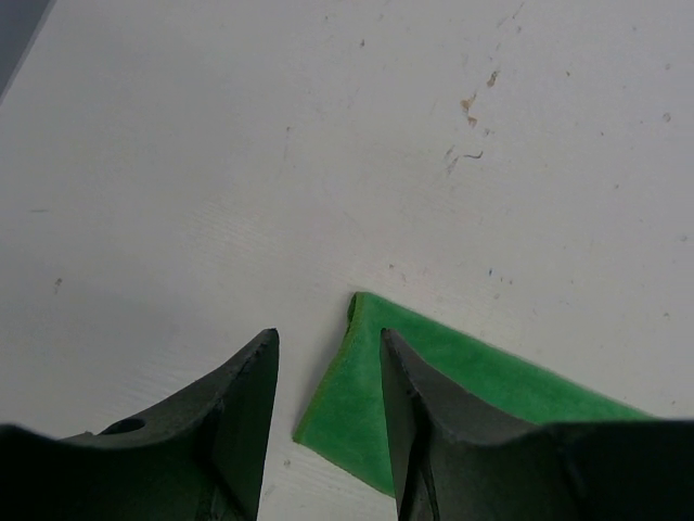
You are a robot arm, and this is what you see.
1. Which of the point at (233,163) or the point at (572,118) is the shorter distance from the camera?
point at (233,163)
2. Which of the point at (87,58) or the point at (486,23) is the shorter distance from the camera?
point at (87,58)
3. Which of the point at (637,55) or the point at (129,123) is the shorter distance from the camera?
point at (129,123)
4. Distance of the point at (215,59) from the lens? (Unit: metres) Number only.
0.301
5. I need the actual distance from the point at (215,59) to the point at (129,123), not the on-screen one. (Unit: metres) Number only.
0.075
